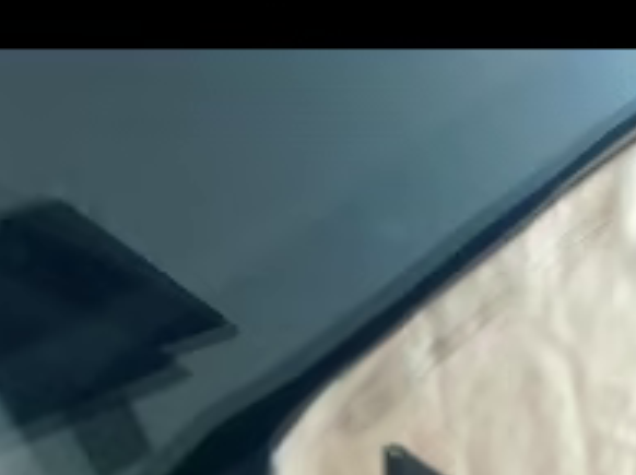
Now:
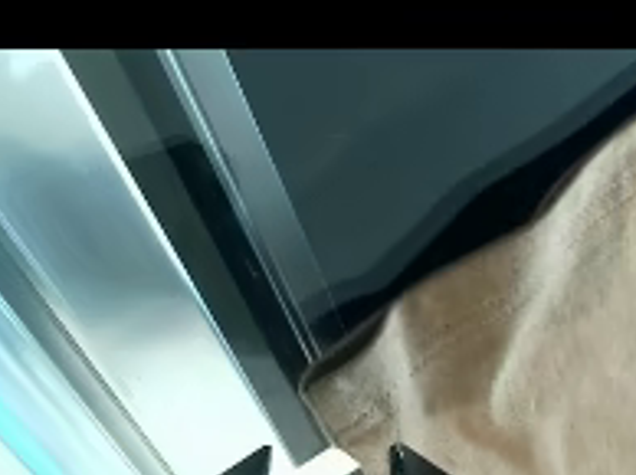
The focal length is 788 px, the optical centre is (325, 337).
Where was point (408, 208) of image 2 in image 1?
[154, 438]
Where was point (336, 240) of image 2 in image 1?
[82, 473]
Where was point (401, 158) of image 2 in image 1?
[144, 396]
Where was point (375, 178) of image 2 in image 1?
[119, 415]
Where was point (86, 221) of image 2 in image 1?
out of view
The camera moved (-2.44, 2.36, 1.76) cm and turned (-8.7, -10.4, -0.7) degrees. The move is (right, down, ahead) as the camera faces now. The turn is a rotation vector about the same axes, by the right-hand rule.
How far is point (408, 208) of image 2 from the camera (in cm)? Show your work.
In image 1: (154, 438)
Lens distortion: small
Without the rotation = (154, 438) rotated by (8.7, 10.4, 0.7) degrees = (300, 315)
Parallax in x = 300 - 408 = -108 px
Pixels from centre = 300 - 325 = -25 px
Depth = (focal length × move right - pixels from centre × move ahead) / parallax = (788 × (-2.44) - (-25) × 1.76) / (-108) = (-1922.72 - (-44)) / (-108) = -1878.72 / (-108) = 17.4 cm
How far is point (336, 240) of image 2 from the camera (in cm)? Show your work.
In image 1: (82, 473)
Lens distortion: small
Without the rotation = (82, 473) rotated by (8.7, 10.4, 0.7) degrees = (234, 347)
Parallax in y = 347 - 240 = 107 px
Pixels from centre = 347 - 337 = 10 px
Depth = (focal length × move down - pixels from centre × move ahead) / parallax = (788 × 2.36 - 10 × 1.76) / 107 = (1859.68 - 17.6) / 107 = 1842.08 / 107 = 17.2 cm
